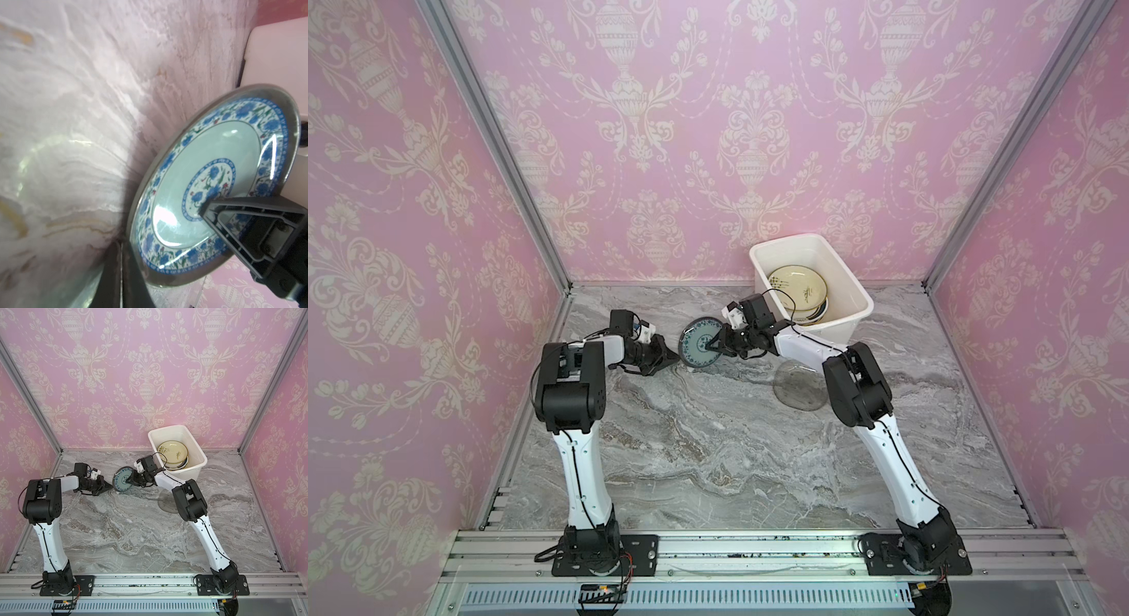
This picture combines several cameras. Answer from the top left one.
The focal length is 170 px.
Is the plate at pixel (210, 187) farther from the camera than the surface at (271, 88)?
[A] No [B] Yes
[B]
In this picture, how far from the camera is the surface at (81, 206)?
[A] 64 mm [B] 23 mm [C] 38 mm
[A]
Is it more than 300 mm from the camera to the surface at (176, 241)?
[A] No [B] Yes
[A]
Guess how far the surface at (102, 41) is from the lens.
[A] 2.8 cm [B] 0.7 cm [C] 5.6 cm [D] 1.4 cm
[C]
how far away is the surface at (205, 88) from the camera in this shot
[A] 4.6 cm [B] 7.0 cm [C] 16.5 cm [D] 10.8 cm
[C]
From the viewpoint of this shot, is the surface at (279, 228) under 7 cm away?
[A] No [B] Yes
[A]
